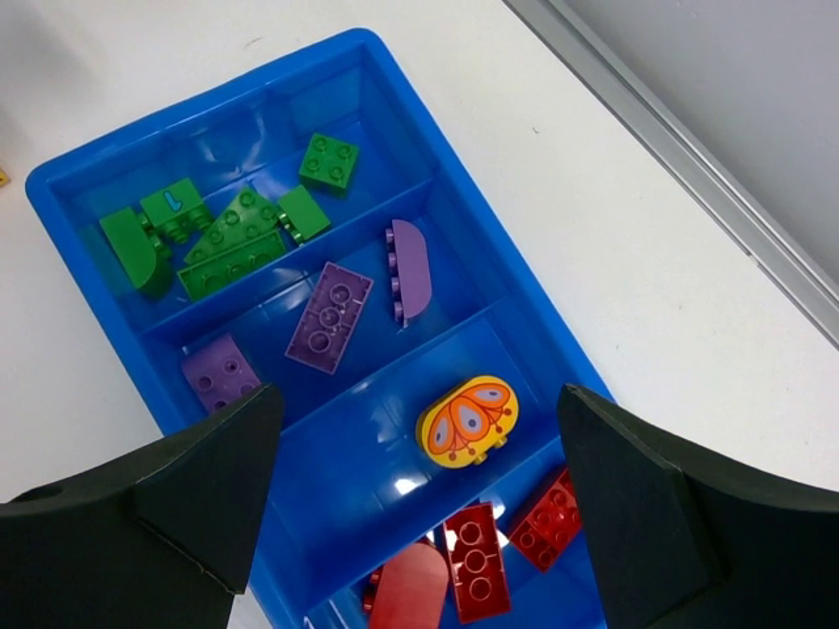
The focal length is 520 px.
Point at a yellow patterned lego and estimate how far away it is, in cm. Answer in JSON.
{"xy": [467, 422], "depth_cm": 30.4}
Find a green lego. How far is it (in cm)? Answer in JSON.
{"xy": [331, 157], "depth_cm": 33.4}
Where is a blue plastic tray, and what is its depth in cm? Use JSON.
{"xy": [357, 492], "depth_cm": 31.9}
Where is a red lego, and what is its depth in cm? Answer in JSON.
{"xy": [481, 595], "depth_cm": 29.9}
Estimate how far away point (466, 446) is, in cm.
30.2
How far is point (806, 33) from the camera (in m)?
0.317
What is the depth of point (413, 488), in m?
0.324
